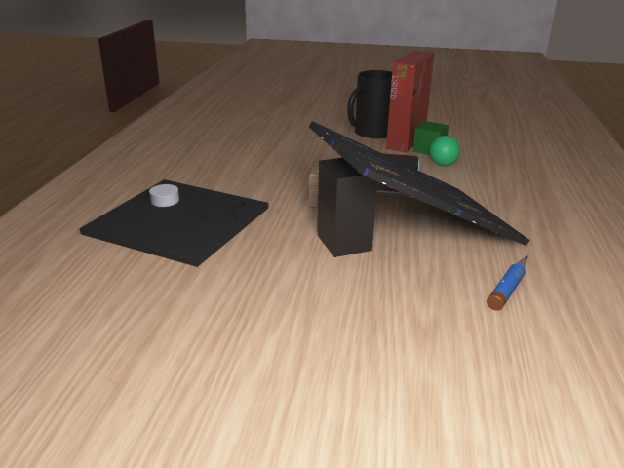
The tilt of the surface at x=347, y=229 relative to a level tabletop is 90°.
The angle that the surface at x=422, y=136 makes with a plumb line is 0°.
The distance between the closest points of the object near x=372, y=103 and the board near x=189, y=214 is 29 centimetres.
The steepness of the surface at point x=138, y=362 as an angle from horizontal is 0°.
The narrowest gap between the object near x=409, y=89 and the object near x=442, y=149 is 5 centimetres.
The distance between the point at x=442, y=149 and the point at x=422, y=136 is 7 centimetres.
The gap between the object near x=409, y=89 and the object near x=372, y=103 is 1 centimetre.
